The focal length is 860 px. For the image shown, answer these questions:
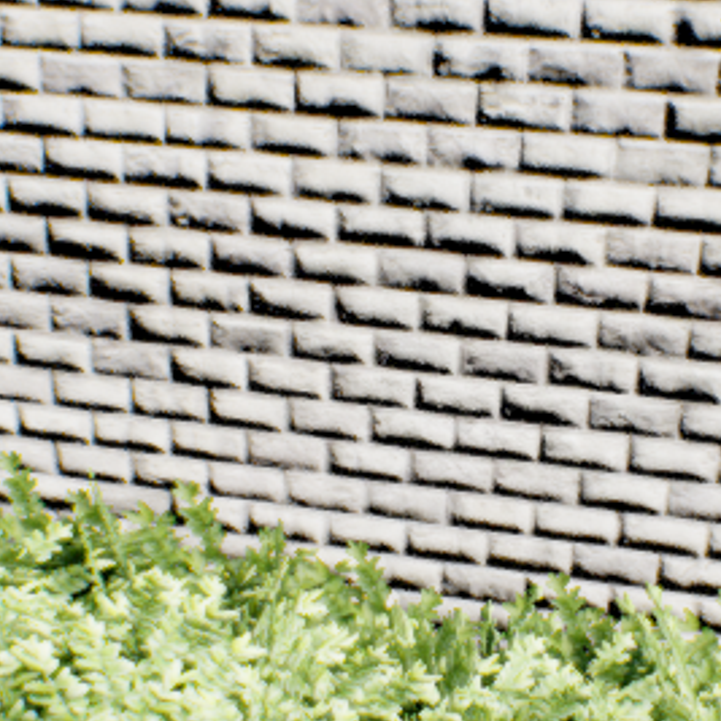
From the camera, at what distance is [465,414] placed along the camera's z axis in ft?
8.28

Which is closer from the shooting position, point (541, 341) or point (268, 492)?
point (541, 341)

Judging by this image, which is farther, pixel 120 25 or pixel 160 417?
pixel 160 417

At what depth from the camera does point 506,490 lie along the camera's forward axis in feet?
8.29

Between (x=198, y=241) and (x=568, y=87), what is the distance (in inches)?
45.5

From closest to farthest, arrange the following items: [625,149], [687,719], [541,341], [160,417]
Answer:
[687,719] < [625,149] < [541,341] < [160,417]

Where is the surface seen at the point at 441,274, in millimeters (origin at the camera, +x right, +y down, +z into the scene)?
(243, -242, 2474)

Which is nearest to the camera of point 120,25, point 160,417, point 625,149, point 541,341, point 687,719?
point 687,719

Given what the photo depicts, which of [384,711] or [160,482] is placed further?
[160,482]

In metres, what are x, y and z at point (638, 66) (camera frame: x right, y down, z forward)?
(0.74, -0.77, 2.23)

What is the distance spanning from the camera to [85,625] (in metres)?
2.12

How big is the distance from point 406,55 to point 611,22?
1.82 ft

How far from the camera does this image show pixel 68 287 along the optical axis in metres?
2.82

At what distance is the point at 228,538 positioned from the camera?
2.82 meters

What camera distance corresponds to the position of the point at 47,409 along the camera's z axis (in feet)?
9.57

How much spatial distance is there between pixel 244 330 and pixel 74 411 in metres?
0.64

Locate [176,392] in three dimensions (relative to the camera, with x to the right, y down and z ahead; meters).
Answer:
(-0.54, 0.11, 2.78)

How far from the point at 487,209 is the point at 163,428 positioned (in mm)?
1219

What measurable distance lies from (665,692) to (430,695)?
0.61 m

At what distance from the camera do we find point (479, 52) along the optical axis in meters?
2.34

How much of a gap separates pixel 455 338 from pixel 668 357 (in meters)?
0.61

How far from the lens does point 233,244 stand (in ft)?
8.66

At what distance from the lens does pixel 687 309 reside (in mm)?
2289
